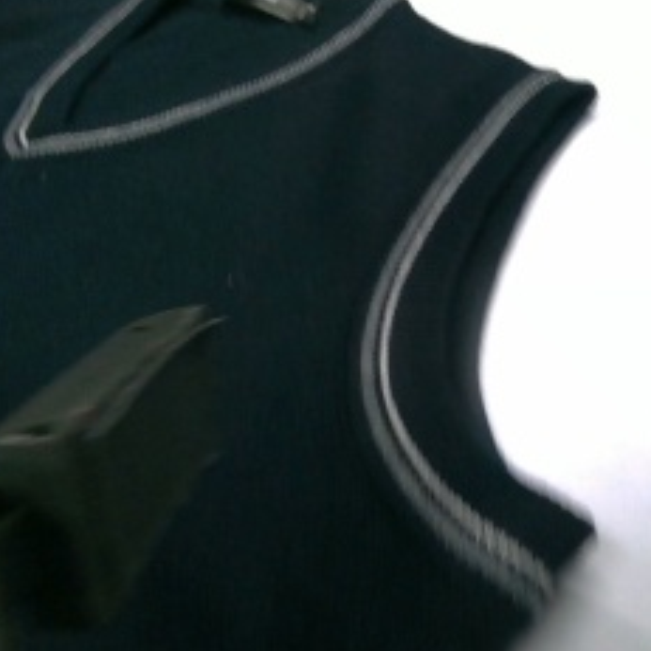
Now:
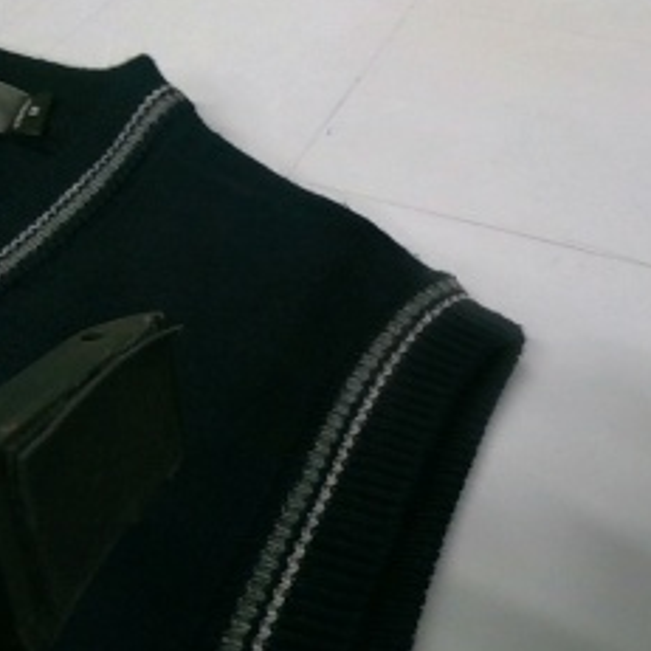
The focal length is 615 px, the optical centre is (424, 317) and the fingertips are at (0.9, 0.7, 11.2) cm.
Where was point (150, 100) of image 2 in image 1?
[380, 3]
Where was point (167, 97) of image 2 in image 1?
[390, 2]
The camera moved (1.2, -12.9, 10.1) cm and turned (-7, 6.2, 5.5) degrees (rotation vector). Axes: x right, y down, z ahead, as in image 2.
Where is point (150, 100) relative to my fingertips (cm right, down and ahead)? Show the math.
Same point in image 1: (380, 3)
Lens distortion: small
With the camera's turn undone = (380, 3) rotated by (7, -6.2, -5.5) degrees = (270, -95)
Disparity in y = -95 - 100 = -195 px
Pixels from centre = -95 - 317 = -412 px
Depth = (focal length * move down - pixels from centre * move ahead) / disparity = (615 * (-12.9) - (-412) * 10.1) / (-195) = (-7933.5 - (-4161.2)) / (-195) = -3772.3 / (-195) = 19.3 cm
Right of the camera = (x - centre x) * depth / focal length = (150 - 424) * 19.3 / 615 = -8.6 cm
Down from the camera = (y - centre y) * depth / focal length = (100 - 317) * 19.3 / 615 = -6.8 cm
Offset = (right, down, depth) - fingertips = (-8.6, -6.8, 19.3) - (0.9, 0.7, 11.2) = (-9.5, -7.5, 8.1) cm
Is that point where the fingertips would close? no
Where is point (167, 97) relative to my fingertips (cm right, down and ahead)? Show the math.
Same point in image 1: (390, 2)
Lens distortion: small
With the camera's turn undone = (390, 2) rotated by (7, -6.2, -5.5) degrees = (281, -97)
Disparity in y = -97 - 97 = -194 px
Pixels from centre = -97 - 317 = -414 px
Depth = (focal length * move down - pixels from centre * move ahead) / disparity = (615 * (-12.9) - (-414) * 10.1) / (-194) = (-7933.5 - (-4181.4)) / (-194) = -3752.1 / (-194) = 19.3 cm
Right of the camera = (x - centre x) * depth / focal length = (167 - 424) * 19.3 / 615 = -8.1 cm
Down from the camera = (y - centre y) * depth / focal length = (97 - 317) * 19.3 / 615 = -6.9 cm
Offset = (right, down, depth) - fingertips = (-8.1, -6.9, 19.3) - (0.9, 0.7, 11.2) = (-9.0, -7.6, 8.1) cm
Is that point where the fingertips would close? no
